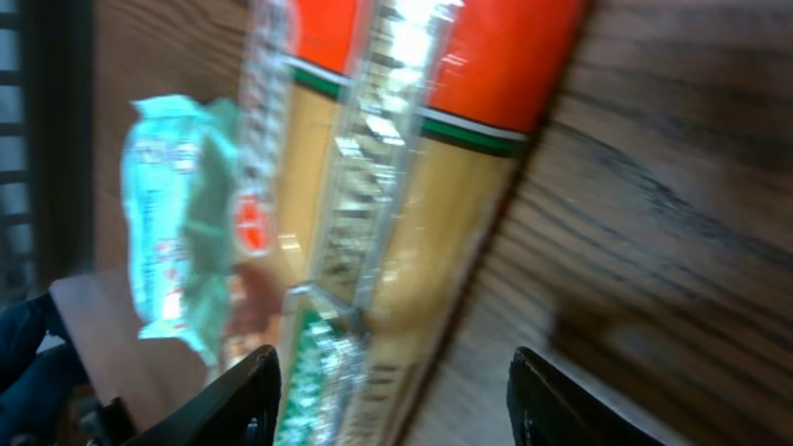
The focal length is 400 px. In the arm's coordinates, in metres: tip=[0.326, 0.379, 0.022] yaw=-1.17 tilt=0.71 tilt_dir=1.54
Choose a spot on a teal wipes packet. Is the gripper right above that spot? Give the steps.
Teal wipes packet: pixel (180, 150)
Where the gripper would land: (427, 346)
Error right in the image ~ -0.118 m
Error up in the image ~ 0.052 m
Image right, in the arm's axes = (cos(yaw), sin(yaw)) = (cos(-1.17), sin(-1.17)) = (0.390, -0.921)
Image up, in the arm's axes = (-sin(yaw), cos(yaw)) = (0.921, 0.390)
Move = error right * image right + error up * image up = -0.118 * (0.390, -0.921) + 0.052 * (0.921, 0.390) = (0.002, 0.129) m
Target = tip + move = (0.326, 0.379) + (0.002, 0.129) = (0.328, 0.508) m
Distance to move = sqrt(0.002**2 + 0.129**2) = 0.129 m
Lined up (within 0.02 m)? 0.129 >= 0.02, so no
